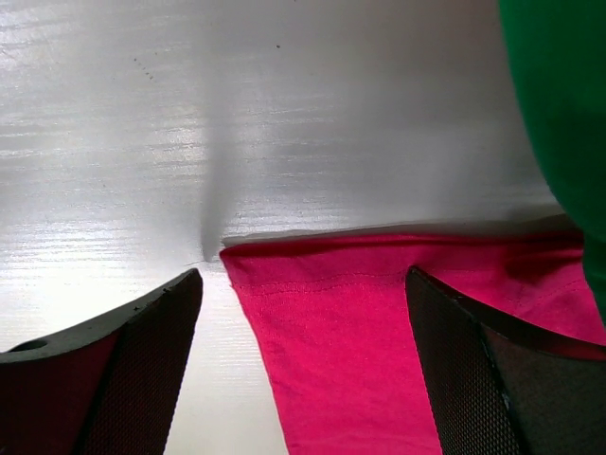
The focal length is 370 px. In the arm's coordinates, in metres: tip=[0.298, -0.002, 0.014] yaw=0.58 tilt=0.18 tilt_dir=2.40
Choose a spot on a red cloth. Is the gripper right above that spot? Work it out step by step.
Red cloth: pixel (323, 300)
Where the gripper would land: (301, 272)
Offset right in the picture: about 0.009 m
Offset up in the picture: about -0.018 m
Picture right, in the arm's axes = (cos(yaw), sin(yaw)) = (cos(0.58), sin(0.58)) = (0.836, 0.548)
Picture up, in the arm's axes = (-sin(yaw), cos(yaw)) = (-0.548, 0.836)
Move = offset right * picture right + offset up * picture up = 0.009 * (0.836, 0.548) + (-0.018) * (-0.548, 0.836) = (0.017, -0.010) m
Target = tip + move = (0.298, -0.002) + (0.017, -0.010) = (0.315, -0.012) m
Length of the move = sqrt(0.017^2 + (-0.010)^2) = 0.01972 m
Lined up (within 0.02 m)? 0.01972 < 0.02, so yes
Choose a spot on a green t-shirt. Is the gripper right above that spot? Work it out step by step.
Green t-shirt: pixel (554, 37)
Where the gripper would land: (301, 272)
Offset right in the picture: about 0.060 m
Offset up in the picture: about 0.088 m
Picture right, in the arm's axes = (cos(yaw), sin(yaw)) = (cos(0.58), sin(0.58)) = (0.836, 0.548)
Picture up, in the arm's axes = (-sin(yaw), cos(yaw)) = (-0.548, 0.836)
Move = offset right * picture right + offset up * picture up = 0.060 * (0.836, 0.548) + 0.088 * (-0.548, 0.836) = (0.002, 0.106) m
Target = tip + move = (0.298, -0.002) + (0.002, 0.106) = (0.300, 0.104) m
Length of the move = sqrt(0.002^2 + 0.106^2) = 0.106 m
Lined up (within 0.02 m)? 0.106 >= 0.02, so no
